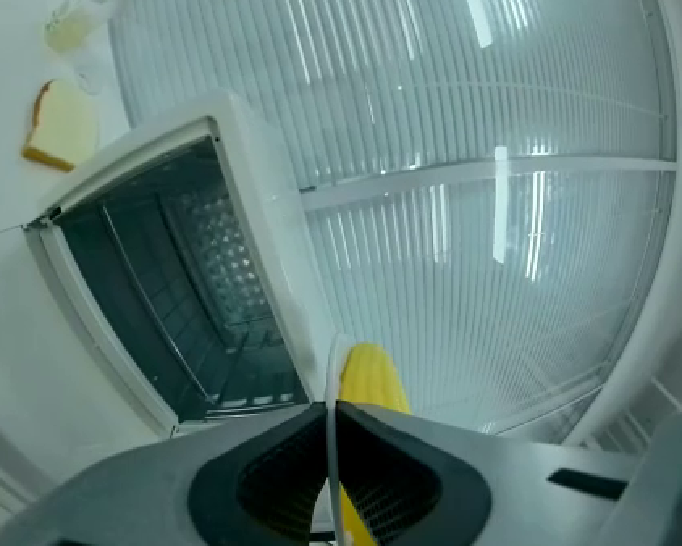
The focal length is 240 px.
Which has the larger depth value, the spot at pixel (151, 134) or the spot at pixel (505, 301)?
The spot at pixel (505, 301) is further away.
what depth is the spot at pixel (325, 159) at
It's about 0.402 meters away.
how far away is the spot at pixel (155, 251) from the camera in this shot
That's 0.330 meters.
Give the 3D distance separating the spot at pixel (167, 435) and the spot at pixel (505, 301).
approx 0.769 meters
Could you estimate how far the spot at pixel (419, 235) is from the camera?
Its depth is about 0.481 meters.
